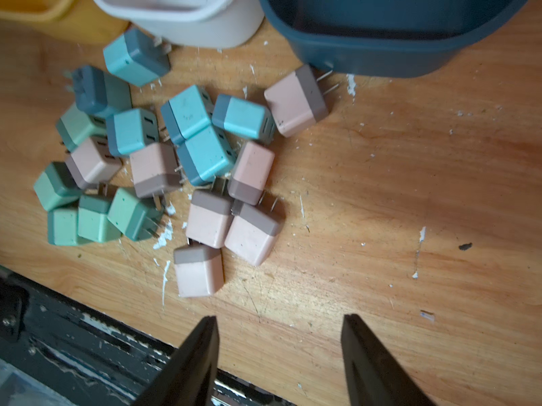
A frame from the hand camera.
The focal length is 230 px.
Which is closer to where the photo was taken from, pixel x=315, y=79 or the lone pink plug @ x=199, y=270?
pixel x=315, y=79
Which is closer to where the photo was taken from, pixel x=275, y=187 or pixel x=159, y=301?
pixel x=275, y=187
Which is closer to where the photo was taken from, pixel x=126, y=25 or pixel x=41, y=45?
pixel x=126, y=25
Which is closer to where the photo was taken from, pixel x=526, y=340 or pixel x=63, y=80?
pixel x=526, y=340
